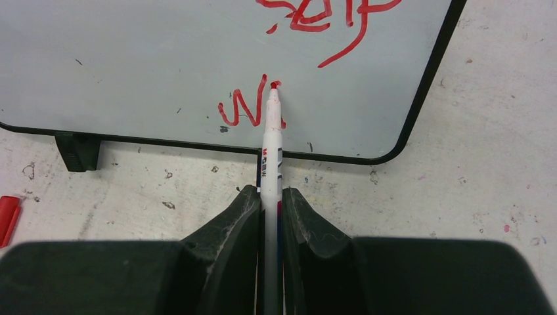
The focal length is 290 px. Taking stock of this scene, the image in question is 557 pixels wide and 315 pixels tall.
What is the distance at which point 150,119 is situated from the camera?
190 mm

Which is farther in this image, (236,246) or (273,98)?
(273,98)

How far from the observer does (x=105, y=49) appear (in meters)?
0.159

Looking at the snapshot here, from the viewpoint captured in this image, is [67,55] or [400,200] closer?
[67,55]

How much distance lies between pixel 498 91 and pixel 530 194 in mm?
81

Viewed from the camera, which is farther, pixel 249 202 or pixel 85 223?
pixel 85 223

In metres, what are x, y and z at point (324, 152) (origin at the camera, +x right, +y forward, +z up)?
(0.032, 0.191, 0.003)

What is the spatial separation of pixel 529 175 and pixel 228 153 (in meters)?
0.227

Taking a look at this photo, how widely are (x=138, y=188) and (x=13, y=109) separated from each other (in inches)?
3.93

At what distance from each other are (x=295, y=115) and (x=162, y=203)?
127 mm

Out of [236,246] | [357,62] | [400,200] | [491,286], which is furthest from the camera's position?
[400,200]

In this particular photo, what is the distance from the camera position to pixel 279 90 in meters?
0.163

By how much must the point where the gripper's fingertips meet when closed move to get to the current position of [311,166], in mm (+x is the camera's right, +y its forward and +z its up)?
(30, 70, 11)

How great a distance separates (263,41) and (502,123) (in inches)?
7.77

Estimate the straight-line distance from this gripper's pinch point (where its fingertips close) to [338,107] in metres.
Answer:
0.063

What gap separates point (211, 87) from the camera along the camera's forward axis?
168 mm

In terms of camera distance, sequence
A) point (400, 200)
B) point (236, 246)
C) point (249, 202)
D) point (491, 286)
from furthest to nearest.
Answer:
point (400, 200) > point (249, 202) > point (236, 246) > point (491, 286)

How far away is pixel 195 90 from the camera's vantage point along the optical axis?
0.558 feet

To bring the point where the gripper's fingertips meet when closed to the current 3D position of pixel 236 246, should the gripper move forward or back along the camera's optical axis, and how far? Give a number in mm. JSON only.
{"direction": "back", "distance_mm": 80}

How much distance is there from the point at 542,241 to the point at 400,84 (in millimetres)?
167

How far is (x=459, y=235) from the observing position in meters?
0.205

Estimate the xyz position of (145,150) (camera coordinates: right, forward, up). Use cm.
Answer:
(-10.5, 22.9, 0.5)

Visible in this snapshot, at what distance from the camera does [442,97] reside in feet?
0.729

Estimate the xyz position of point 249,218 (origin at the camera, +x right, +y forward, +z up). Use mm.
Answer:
(-9, 96, -21)

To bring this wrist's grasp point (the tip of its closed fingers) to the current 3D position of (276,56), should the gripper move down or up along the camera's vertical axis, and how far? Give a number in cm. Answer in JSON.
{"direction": "up", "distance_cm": 7.1}

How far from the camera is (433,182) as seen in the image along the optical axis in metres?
0.212

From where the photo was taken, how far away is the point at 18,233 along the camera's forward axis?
0.734 feet
